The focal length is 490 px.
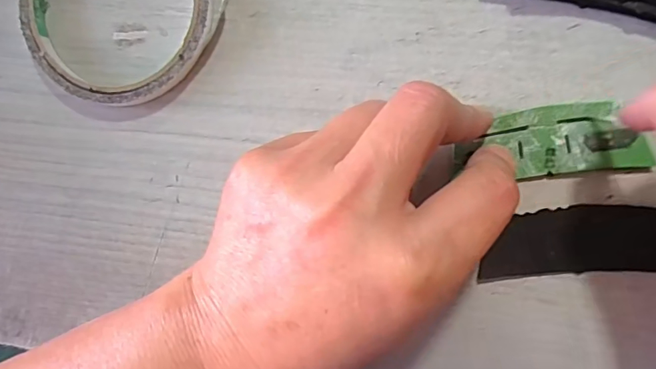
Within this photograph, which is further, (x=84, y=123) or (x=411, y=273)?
(x=84, y=123)

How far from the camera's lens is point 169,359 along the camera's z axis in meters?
0.169

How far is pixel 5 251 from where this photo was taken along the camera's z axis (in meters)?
0.219

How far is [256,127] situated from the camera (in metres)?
0.214

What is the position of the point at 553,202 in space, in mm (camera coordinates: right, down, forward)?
(91, 7, 208)

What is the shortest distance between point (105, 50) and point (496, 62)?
172mm

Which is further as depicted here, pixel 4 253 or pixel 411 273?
pixel 4 253

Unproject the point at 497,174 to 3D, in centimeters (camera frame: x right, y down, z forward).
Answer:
(5.4, -0.4, 16.2)

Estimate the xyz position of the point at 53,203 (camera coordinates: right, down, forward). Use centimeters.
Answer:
(-12.9, 0.9, 21.8)

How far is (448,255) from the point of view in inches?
5.73

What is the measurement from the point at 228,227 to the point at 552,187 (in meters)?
0.132

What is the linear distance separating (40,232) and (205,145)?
0.297 ft

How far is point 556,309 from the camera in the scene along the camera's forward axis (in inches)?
8.35

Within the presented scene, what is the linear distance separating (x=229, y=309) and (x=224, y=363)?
0.059ft

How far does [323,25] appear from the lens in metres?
0.209

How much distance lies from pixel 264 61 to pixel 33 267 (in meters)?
0.145

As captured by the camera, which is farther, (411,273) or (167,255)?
(167,255)

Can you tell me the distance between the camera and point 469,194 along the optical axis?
15.7cm

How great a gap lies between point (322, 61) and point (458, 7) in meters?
0.060

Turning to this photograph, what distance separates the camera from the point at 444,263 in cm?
14.4

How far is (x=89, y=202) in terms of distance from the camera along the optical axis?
21.7 centimetres
